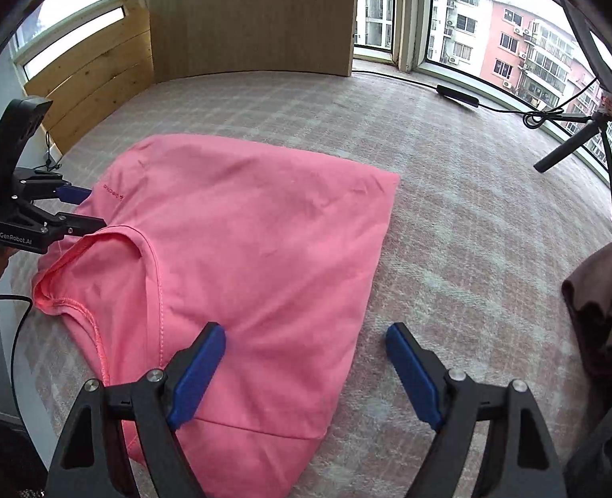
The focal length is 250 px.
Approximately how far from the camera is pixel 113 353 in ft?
0.341

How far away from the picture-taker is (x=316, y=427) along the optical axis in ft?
0.302

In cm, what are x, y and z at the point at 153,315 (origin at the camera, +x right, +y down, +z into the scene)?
(-8.5, 3.6, 11.3)

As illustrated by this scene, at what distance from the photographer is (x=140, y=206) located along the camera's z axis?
165 millimetres

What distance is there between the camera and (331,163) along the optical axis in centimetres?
16.5

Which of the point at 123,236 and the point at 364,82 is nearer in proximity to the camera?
the point at 123,236

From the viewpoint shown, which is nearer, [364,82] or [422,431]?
[422,431]

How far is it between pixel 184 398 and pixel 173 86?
1.909 feet

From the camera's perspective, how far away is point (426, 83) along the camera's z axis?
305mm

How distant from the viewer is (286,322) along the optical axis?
11.6cm

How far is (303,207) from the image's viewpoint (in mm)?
150

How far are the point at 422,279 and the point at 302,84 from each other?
12.37 inches

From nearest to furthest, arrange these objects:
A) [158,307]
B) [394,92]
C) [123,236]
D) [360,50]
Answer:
[158,307] < [123,236] < [394,92] < [360,50]

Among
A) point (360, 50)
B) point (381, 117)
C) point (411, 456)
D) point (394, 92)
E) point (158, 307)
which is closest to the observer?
point (411, 456)

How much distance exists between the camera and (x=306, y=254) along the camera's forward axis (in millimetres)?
133

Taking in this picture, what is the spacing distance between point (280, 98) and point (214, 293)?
0.270 metres

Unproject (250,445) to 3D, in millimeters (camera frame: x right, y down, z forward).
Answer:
(-27, 94, 87)

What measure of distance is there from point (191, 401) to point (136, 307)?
8.3cm

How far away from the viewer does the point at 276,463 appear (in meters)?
0.083

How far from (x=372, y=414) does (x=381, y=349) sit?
0.035 meters

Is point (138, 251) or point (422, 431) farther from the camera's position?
point (138, 251)

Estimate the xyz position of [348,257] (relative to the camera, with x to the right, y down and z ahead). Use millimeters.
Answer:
(23, 5, 133)

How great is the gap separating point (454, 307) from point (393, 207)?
8.0 centimetres
